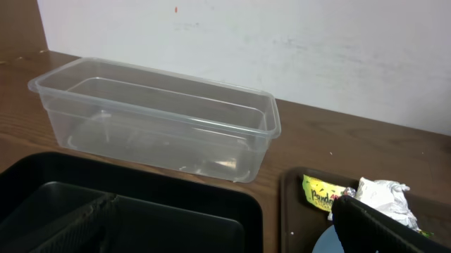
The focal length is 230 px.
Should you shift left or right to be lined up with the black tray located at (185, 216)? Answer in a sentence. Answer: Relative to my fingers, the black tray located at (185, 216) is on my left.
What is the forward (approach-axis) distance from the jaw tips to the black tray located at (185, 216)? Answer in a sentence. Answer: Ignoring sideways offset, the black tray located at (185, 216) is ahead of the fingertips along the gripper's pointing direction by 123 mm.
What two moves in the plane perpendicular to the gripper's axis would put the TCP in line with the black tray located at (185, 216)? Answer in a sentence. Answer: In the gripper's frame, pointing the fingers straight at the black tray located at (185, 216) calls for a shift of 48 mm to the left and 140 mm down.
